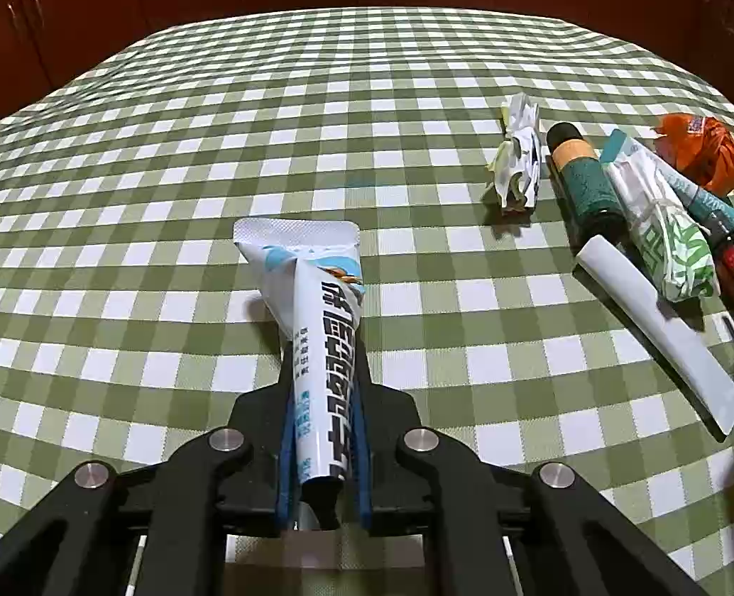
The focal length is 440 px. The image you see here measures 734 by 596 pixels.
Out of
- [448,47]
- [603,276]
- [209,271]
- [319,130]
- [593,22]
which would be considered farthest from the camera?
[593,22]

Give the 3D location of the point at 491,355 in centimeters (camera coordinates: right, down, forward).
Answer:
(4.4, 2.1, 14.9)

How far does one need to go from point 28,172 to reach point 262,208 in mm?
201

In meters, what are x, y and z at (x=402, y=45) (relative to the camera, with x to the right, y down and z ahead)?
(0.036, -0.221, 0.342)

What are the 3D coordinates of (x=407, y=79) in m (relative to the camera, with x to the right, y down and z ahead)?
(0.030, -0.146, 0.270)

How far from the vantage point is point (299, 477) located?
7.9 cm

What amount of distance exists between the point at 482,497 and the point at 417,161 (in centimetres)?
17.9

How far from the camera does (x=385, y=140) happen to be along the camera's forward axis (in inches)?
8.90

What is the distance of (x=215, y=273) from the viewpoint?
6.90 inches

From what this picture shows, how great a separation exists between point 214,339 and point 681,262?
180mm

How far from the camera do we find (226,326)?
0.16 m

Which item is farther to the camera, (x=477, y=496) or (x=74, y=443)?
(x=74, y=443)

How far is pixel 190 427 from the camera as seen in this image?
136mm

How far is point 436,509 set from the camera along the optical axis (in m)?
0.07

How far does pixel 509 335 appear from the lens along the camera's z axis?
0.15m

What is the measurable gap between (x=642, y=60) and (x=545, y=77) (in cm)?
13.1

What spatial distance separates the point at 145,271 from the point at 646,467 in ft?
0.70

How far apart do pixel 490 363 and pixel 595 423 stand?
44mm

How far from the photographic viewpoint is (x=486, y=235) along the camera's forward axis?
18.2 centimetres

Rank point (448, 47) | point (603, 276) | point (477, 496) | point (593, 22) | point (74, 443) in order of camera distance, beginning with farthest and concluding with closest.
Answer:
point (593, 22)
point (448, 47)
point (603, 276)
point (74, 443)
point (477, 496)

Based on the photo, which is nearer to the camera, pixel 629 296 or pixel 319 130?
pixel 629 296

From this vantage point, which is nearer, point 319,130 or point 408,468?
point 408,468

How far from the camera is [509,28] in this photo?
380mm
